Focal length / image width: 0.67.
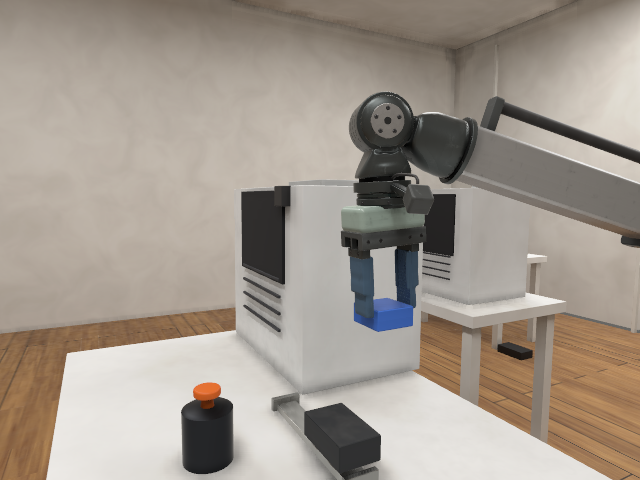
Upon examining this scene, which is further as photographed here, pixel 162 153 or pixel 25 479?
pixel 162 153

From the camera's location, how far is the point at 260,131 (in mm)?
4788

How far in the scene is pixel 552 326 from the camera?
204.4cm

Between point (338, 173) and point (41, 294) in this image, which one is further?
point (338, 173)

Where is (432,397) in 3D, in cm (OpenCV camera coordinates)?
(26.8, 37.5, 103.7)

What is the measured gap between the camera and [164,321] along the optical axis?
4265 millimetres

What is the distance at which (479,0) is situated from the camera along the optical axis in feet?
14.72

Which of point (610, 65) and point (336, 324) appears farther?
point (610, 65)

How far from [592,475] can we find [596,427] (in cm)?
197.1

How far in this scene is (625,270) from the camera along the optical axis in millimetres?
4159

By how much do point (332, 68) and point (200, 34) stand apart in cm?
153.5

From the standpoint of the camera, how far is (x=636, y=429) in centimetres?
231.1

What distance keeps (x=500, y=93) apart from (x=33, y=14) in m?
4.95

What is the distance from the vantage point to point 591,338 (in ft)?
12.55

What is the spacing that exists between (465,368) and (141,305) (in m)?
3.50

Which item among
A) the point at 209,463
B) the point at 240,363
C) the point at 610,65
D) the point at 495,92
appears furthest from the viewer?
the point at 495,92

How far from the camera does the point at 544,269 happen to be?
4.91 meters

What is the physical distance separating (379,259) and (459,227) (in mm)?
988

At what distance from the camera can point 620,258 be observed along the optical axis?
13.761 ft

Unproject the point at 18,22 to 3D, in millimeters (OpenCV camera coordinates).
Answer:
(-2575, -1858, 3720)

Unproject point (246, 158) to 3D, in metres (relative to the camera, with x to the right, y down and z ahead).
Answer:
(-0.800, -0.887, 4.742)

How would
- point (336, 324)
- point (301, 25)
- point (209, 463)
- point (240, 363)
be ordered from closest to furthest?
point (209, 463) → point (336, 324) → point (240, 363) → point (301, 25)

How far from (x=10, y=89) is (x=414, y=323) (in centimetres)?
415.6
